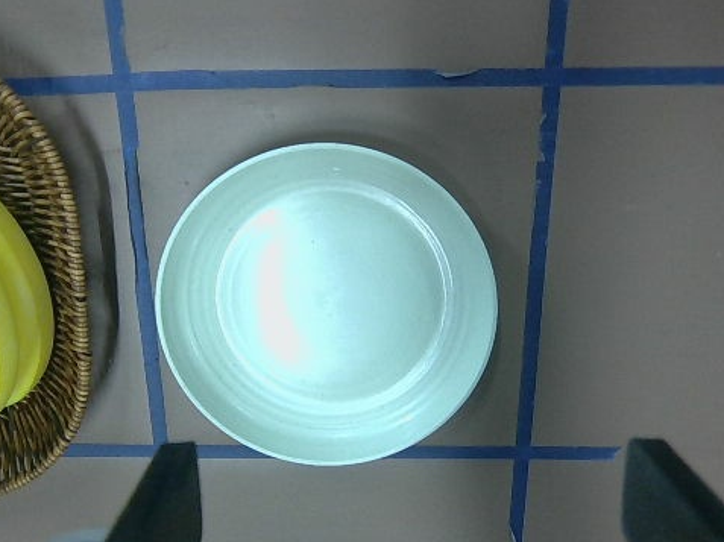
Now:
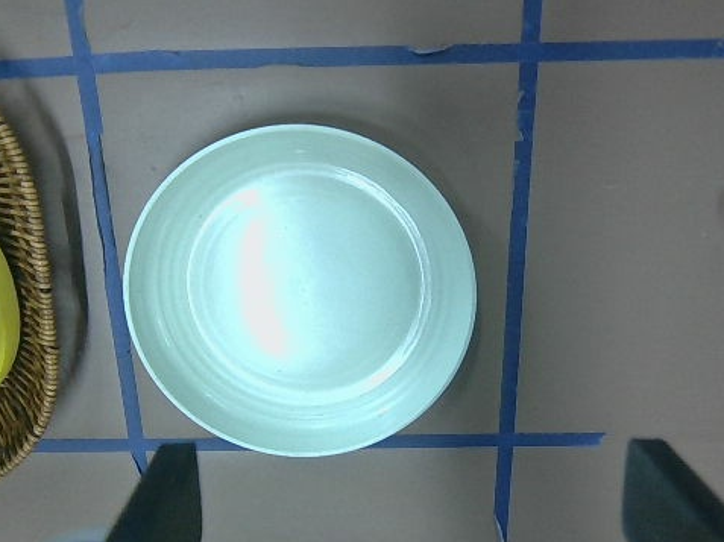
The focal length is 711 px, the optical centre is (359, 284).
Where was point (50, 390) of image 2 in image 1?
[82, 396]
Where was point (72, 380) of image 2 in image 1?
[101, 386]
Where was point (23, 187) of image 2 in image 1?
[63, 199]
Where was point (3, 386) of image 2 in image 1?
[35, 391]
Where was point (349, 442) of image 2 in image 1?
[371, 452]
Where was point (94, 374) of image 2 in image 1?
[123, 381]
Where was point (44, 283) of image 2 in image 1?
[80, 291]
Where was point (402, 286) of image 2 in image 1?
[425, 300]
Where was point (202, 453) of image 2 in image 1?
[225, 460]
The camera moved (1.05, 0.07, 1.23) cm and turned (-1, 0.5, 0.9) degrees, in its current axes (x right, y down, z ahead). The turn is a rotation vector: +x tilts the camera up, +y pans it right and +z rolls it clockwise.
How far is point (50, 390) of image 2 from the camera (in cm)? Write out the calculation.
Same point in image 1: (82, 396)
Lens distortion: small
Without the rotation = (82, 396) rotated by (1, -0.5, -0.9) degrees = (77, 388)
Shift in x = 77 - 50 = 27 px
Pixels from centre = 77 - 359 = -282 px
Depth = (focal length · move right - pixels from centre · move ahead) / shift = (711 · 1.05 - (-282) · 1.23) / 27 = (746.55 - (-346.86)) / 27 = 1093.41 / 27 = 40.5 cm
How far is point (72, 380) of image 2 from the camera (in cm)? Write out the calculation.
Same point in image 1: (101, 386)
Lens distortion: small
Without the rotation = (101, 386) rotated by (1, -0.5, -0.9) degrees = (96, 378)
Shift in x = 96 - 72 = 24 px
Pixels from centre = 96 - 359 = -263 px
Depth = (focal length · move right - pixels from centre · move ahead) / shift = (711 · 1.05 - (-263) · 1.23) / 24 = (746.55 - (-323.49)) / 24 = 1070.04 / 24 = 44.6 cm
